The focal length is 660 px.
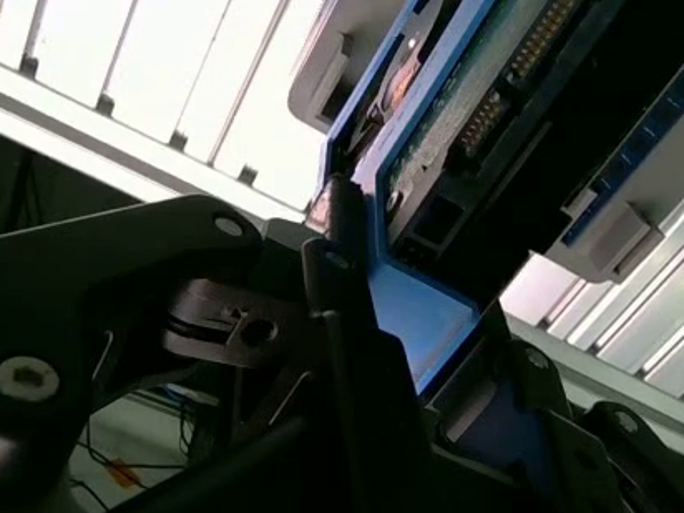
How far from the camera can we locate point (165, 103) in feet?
1.11

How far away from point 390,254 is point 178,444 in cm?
135.6

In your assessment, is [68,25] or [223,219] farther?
[68,25]

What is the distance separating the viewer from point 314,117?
32.2cm

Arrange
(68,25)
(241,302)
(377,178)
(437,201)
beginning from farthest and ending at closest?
(68,25)
(377,178)
(437,201)
(241,302)

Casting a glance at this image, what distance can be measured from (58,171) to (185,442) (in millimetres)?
584

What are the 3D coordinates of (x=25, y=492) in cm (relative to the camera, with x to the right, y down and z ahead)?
(-3.3, 2.5, 6.7)

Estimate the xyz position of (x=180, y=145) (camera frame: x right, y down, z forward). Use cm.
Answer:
(-8.5, -5.8, 35.1)

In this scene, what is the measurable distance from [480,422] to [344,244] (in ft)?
0.14

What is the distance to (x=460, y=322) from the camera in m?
0.13

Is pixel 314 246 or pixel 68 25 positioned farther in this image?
pixel 68 25

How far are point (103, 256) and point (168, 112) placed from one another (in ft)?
0.87

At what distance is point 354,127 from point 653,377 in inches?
11.65

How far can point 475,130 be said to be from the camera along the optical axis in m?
0.12

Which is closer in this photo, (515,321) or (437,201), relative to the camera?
(437,201)

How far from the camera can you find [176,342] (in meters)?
0.10

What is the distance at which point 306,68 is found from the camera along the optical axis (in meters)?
0.32

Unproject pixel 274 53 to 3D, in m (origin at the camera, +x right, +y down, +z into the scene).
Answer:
(-0.032, -0.098, 0.325)

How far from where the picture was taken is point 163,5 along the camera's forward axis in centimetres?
31.6

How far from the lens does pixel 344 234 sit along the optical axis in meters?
0.13

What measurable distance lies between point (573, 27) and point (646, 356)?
34.6 cm

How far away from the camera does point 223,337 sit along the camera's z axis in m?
0.11

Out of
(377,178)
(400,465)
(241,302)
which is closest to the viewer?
(400,465)
